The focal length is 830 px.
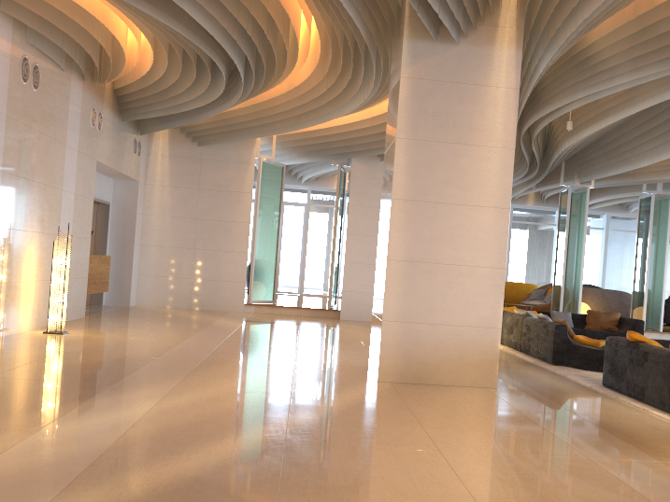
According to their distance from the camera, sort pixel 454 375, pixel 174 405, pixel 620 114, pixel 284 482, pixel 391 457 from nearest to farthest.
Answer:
pixel 284 482 → pixel 391 457 → pixel 174 405 → pixel 454 375 → pixel 620 114

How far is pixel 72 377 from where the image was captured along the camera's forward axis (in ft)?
24.5

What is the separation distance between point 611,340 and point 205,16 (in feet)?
18.2

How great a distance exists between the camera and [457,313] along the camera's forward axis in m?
8.46

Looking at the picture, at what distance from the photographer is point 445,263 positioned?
8.46 metres

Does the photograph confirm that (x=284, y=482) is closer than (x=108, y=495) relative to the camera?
No

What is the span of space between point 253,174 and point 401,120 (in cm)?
1011

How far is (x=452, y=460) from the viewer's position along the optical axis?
16.5 feet

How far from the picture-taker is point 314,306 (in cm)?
1903

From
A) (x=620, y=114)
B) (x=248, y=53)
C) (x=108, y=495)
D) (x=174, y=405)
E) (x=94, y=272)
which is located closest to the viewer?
(x=108, y=495)

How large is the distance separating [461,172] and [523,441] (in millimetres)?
3501

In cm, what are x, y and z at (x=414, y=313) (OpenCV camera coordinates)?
(81, 65, 844)

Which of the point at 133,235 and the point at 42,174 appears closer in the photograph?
the point at 42,174

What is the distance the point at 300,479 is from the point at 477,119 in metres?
5.12

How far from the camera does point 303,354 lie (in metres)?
10.6

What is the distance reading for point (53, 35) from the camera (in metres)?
10.7

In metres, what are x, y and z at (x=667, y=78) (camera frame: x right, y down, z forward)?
(4.01, -2.09, 9.75)

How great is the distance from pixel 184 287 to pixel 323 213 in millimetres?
8307

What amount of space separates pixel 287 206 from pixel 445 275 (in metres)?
17.5

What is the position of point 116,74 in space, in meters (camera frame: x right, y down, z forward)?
(-3.49, -2.84, 13.77)

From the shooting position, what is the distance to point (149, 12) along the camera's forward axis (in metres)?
8.47

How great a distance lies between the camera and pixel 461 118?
335 inches

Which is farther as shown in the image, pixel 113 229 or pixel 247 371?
pixel 113 229
